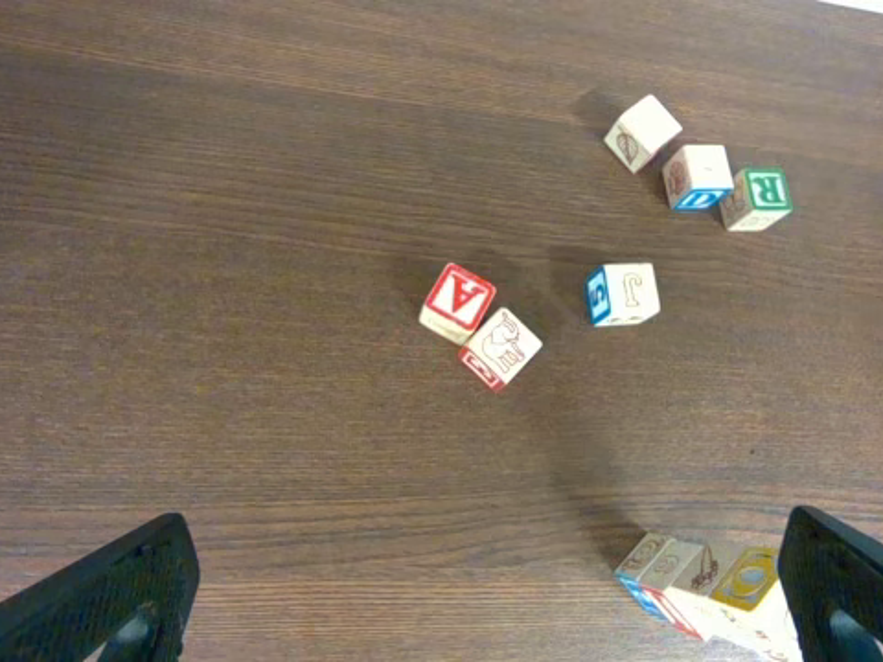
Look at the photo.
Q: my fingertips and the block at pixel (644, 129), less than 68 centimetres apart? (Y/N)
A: Y.
